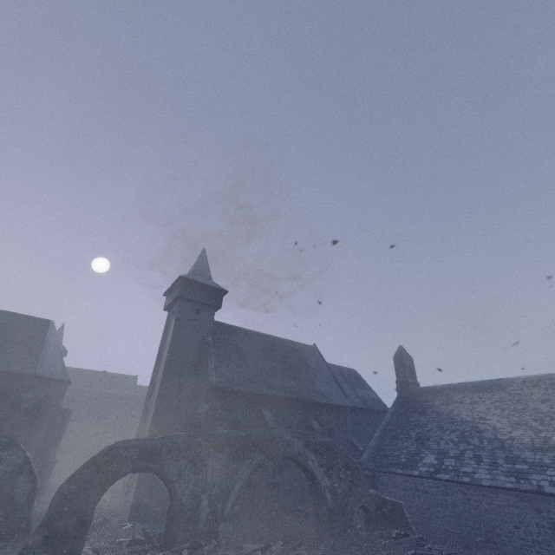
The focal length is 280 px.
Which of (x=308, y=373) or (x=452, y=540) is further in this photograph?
(x=308, y=373)

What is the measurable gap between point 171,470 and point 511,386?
22746mm

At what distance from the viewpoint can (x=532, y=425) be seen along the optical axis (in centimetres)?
1620

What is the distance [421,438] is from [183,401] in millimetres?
17177

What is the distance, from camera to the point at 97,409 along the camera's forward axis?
3500cm

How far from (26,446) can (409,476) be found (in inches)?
1017

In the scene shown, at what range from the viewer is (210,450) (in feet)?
43.0

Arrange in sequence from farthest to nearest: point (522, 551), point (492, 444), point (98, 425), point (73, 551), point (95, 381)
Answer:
point (95, 381) → point (98, 425) → point (492, 444) → point (522, 551) → point (73, 551)

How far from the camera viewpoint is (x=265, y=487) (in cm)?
1667

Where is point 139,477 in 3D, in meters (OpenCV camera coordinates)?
(-8.03, 11.60, 16.11)

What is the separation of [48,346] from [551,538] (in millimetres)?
32547

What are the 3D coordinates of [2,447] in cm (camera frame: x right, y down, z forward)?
(-1053, 648, 1061)

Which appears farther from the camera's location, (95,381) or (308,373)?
(95,381)

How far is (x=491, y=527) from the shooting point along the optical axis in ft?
46.5

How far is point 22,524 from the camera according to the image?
10055 millimetres

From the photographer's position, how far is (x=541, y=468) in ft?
45.7

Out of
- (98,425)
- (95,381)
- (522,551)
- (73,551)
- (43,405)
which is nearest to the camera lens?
(73,551)

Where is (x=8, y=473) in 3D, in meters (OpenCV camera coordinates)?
(-10.08, 7.35, 10.39)

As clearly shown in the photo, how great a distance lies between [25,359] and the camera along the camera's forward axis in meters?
20.1

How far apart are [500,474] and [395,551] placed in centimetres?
710

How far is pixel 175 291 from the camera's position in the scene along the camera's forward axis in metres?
22.8

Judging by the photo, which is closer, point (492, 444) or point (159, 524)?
point (159, 524)

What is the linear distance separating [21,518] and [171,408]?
28.6 ft
